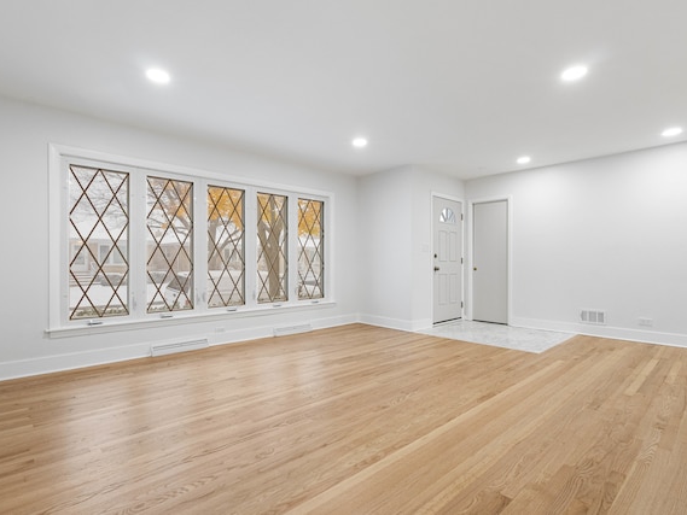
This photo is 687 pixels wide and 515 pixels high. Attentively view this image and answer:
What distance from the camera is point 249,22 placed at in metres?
2.15

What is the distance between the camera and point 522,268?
18.6 ft

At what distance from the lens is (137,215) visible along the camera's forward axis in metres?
3.81

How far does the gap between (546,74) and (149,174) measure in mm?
3858

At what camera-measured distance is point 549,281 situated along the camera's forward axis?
5399 millimetres

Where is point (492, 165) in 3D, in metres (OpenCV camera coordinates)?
(2.17, -1.35, 5.44)

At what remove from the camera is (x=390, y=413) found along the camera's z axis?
8.04 ft

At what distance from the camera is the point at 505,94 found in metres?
3.14

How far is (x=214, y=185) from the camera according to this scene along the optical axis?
14.6 ft

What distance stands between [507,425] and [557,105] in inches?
110

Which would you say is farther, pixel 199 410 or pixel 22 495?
pixel 199 410

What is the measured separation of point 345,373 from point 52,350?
8.85 ft

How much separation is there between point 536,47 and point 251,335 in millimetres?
4101

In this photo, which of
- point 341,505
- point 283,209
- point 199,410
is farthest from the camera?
point 283,209

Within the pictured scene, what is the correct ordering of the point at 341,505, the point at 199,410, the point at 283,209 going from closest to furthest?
the point at 341,505, the point at 199,410, the point at 283,209

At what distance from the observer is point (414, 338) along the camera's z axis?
4.86 metres

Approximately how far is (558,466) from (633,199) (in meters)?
4.26

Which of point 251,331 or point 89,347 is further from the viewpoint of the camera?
point 251,331

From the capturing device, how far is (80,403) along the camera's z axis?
8.32ft

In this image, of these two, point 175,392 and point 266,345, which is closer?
point 175,392

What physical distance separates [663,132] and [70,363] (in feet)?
21.3

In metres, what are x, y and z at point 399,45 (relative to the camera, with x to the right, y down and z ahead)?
(0.36, -1.39, 2.40)

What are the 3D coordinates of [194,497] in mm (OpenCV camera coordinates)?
(-635, 1024, 1534)
